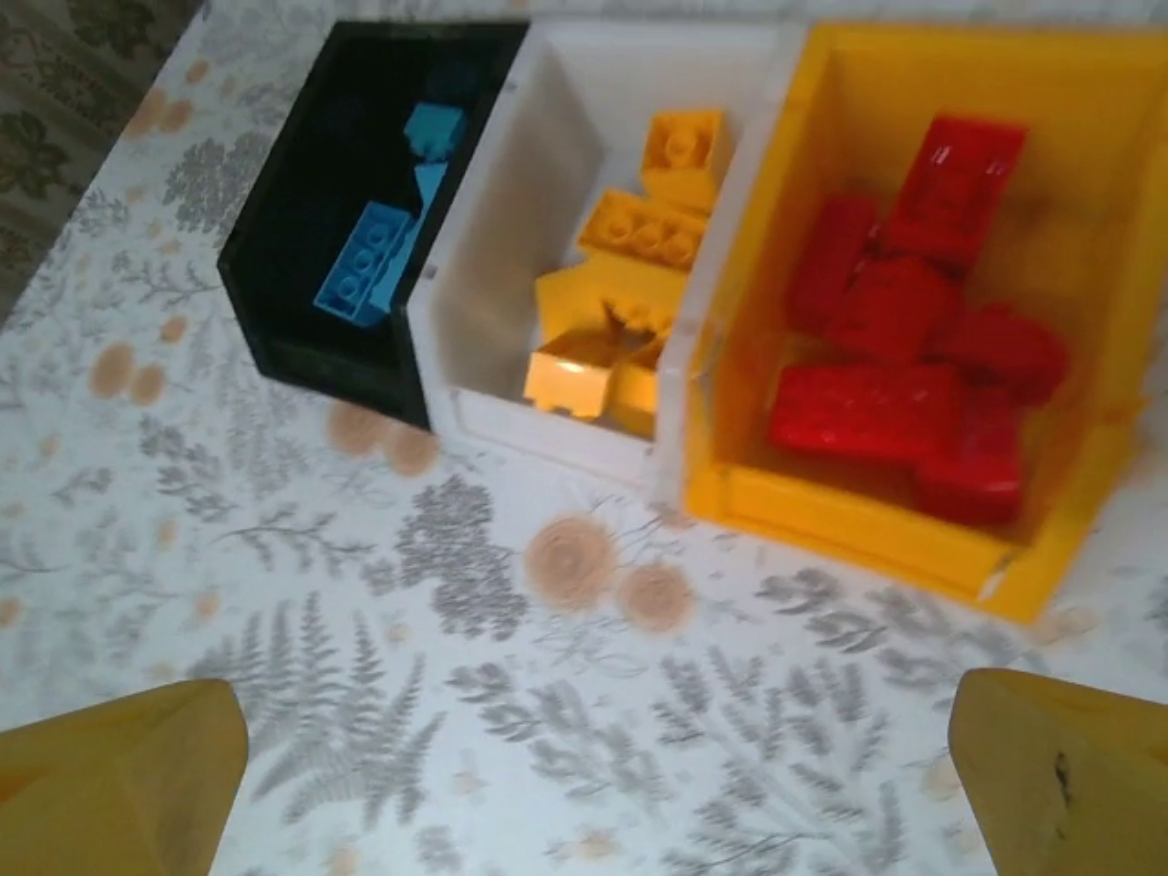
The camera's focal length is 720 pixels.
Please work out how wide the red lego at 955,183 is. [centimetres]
3.1 cm
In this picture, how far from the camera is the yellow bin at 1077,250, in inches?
10.7 in
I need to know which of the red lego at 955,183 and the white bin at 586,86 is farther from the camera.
the white bin
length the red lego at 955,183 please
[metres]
0.052 m
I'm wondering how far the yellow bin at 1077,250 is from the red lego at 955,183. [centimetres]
6.6 cm
